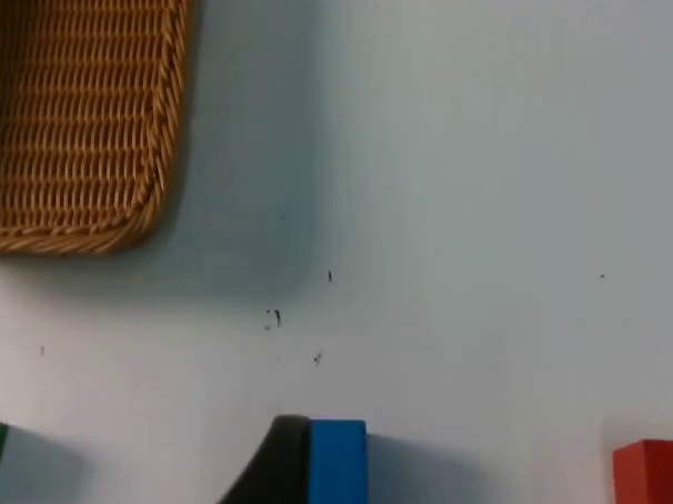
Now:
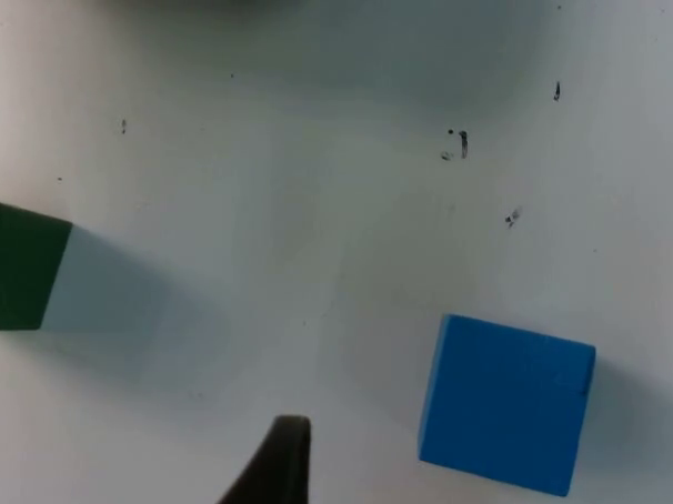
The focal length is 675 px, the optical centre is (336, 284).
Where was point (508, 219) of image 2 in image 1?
[315, 359]
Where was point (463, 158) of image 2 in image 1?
[279, 326]
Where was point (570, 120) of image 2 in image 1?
[340, 291]
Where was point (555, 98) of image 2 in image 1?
[329, 280]
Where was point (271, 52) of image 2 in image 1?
[142, 283]
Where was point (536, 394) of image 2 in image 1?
[334, 459]
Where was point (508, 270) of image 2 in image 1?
[320, 392]
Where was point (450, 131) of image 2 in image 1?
[267, 311]
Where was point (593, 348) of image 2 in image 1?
[363, 421]
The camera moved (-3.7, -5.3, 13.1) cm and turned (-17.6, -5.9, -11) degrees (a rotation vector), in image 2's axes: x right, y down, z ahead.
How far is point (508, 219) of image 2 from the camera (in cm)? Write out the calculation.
In image 1: (315, 359)
Lens distortion: small
Corrected for the turn = (315, 359) rotated by (17.6, 5.9, 11) degrees = (391, 152)
Shift in x = 391 - 508 = -117 px
Pixels from centre = 391 - 336 = 55 px
Depth = (focal length * move right - pixels from centre * move ahead) / shift = (675 * (-3.7) - 55 * 13.1) / (-117) = (-2497.5 - 720.5) / (-117) = -3218 / (-117) = 27.5 cm
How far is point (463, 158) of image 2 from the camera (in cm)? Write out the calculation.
In image 1: (279, 326)
Lens distortion: small
Corrected for the turn = (279, 326) rotated by (17.6, 5.9, 11) degrees = (361, 111)
Shift in x = 361 - 463 = -102 px
Pixels from centre = 361 - 336 = 25 px
Depth = (focal length * move right - pixels from centre * move ahead) / shift = (675 * (-3.7) - 25 * 13.1) / (-102) = (-2497.5 - 327.5) / (-102) = -2825 / (-102) = 27.7 cm
